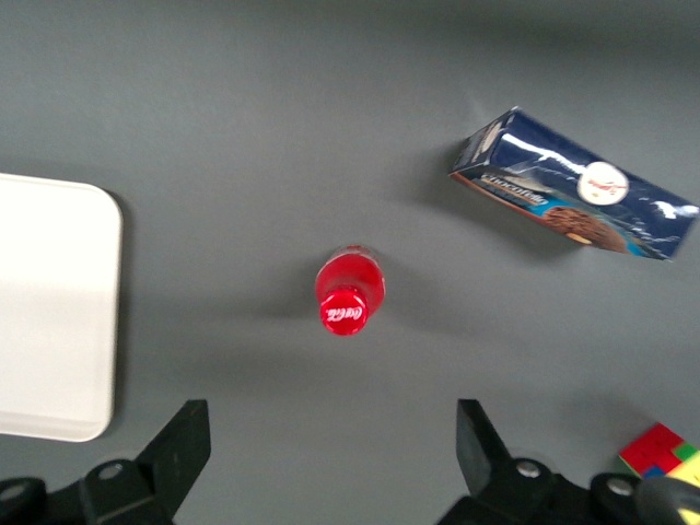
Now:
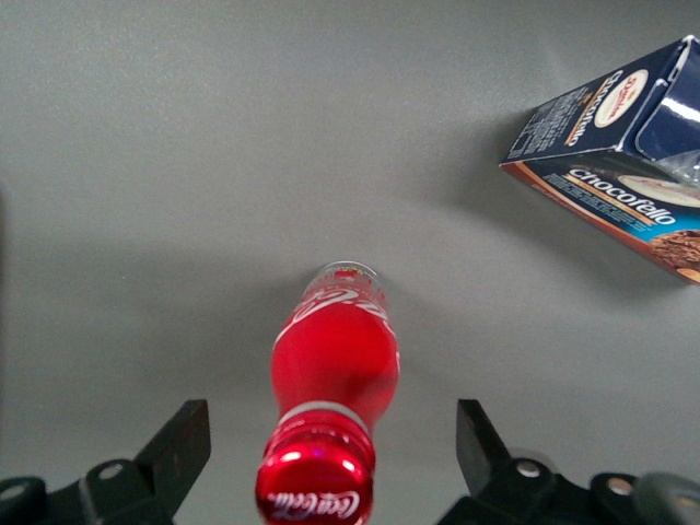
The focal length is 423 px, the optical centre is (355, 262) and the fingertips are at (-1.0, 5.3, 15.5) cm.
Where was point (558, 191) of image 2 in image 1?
[482, 189]
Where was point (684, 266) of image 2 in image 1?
[567, 231]
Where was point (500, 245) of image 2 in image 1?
[453, 227]
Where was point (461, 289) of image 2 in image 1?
[430, 257]
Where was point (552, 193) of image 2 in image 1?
[480, 190]
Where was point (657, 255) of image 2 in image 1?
[551, 225]
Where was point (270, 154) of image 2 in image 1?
[301, 177]
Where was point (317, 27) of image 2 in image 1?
[327, 96]
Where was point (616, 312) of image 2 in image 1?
[535, 267]
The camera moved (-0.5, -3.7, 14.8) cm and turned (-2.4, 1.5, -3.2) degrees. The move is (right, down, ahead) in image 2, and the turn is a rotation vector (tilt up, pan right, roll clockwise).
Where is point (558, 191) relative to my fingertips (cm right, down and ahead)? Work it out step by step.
Same point in image 1: (482, 189)
Lens distortion: small
Corrected for the turn = (482, 189) rotated by (2.4, -1.5, 3.2) degrees = (475, 178)
Disparity in x = 475 - 558 = -83 px
Pixels from centre = 475 - 355 = 120 px
Depth = (focal length * move right - pixels from centre * move ahead) / disparity = (423 * (-0.5) - 120 * 14.8) / (-83) = (-211.5 - 1776) / (-83) = -1987.5 / (-83) = 23.9 cm
Right of the camera = (x - centre x) * depth / focal length = (558 - 355) * 23.9 / 423 = 11.5 cm
Down from the camera = (y - centre y) * depth / focal length = (191 - 262) * 23.9 / 423 = -4.0 cm
From the fingertips = (right, down, depth) - fingertips = (11.5, -4.0, 23.9) - (-1.0, 5.3, 15.5) = (12.5, -9.3, 8.4) cm
Between the fingers? no
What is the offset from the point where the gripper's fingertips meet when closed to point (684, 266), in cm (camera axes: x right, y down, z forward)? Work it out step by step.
Same point in image 1: (567, 231)
Lens distortion: small
Corrected for the turn = (567, 231) rotated by (2.4, -1.5, 3.2) degrees = (556, 225)
Disparity in x = 556 - 684 = -128 px
Pixels from centre = 556 - 355 = 201 px
Depth = (focal length * move right - pixels from centre * move ahead) / disparity = (423 * (-0.5) - 201 * 14.8) / (-128) = (-211.5 - 2974.8) / (-128) = -3186.3 / (-128) = 24.9 cm
Right of the camera ~ 19.6 cm
Down from the camera ~ 0.2 cm
From the fingertips = (right, down, depth) - fingertips = (19.6, 0.2, 24.9) - (-1.0, 5.3, 15.5) = (20.6, -5.1, 9.4) cm
Between the fingers? no
